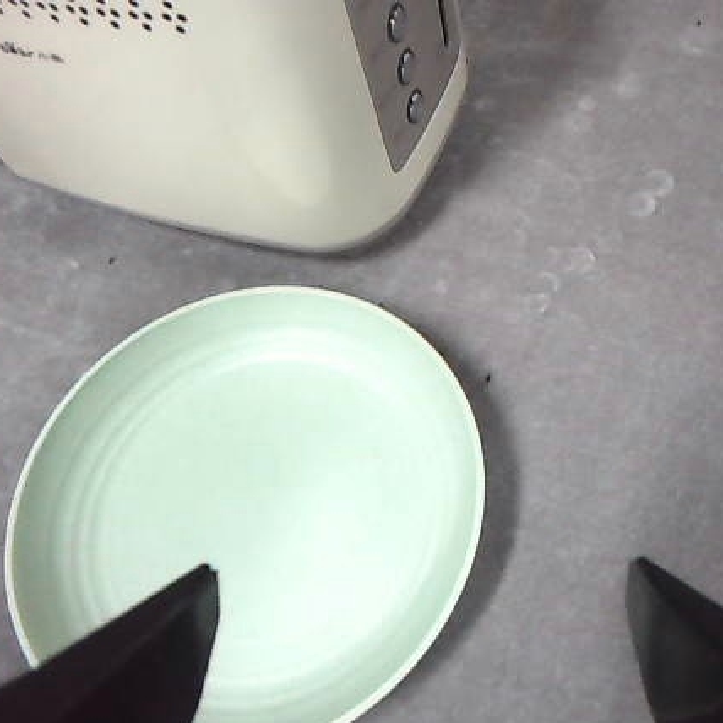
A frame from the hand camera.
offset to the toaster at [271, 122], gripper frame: Left by 5.8 cm, up by 6.7 cm, forward by 20.7 cm.
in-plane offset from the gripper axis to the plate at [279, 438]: Left by 6.5 cm, down by 6.7 cm.
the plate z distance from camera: 34.2 cm.
